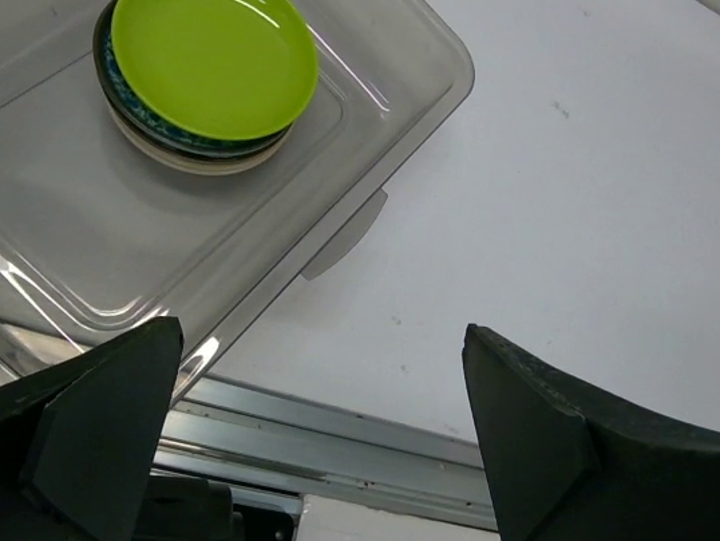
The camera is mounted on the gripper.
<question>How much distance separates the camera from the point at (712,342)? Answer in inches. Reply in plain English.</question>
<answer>The point at (712,342) has a depth from the camera of 23.7 in.</answer>
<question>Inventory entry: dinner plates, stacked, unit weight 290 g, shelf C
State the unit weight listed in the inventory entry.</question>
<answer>290 g</answer>
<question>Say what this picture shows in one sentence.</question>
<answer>A stack of plates with a bright green one on top sits in a clear plastic bin on a white surface, with two dark gripper fingers in the foreground.</answer>
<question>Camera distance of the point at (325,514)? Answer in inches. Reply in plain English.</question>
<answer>From the lens, the point at (325,514) is about 15.1 in away.</answer>
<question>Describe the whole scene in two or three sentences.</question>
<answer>A clear plastic bin on a white surface holds a small stack of round dishes, the top one bright lime green. Two black gripper fingers reach in from the lower corners. A metal rail runs along the edge of the white surface near the bottom.</answer>
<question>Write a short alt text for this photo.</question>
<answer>Stacked plates in a clear bin</answer>
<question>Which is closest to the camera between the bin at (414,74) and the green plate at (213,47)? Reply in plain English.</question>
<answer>Of the bin at (414,74) and the green plate at (213,47), nearest the camera position is the green plate.</answer>
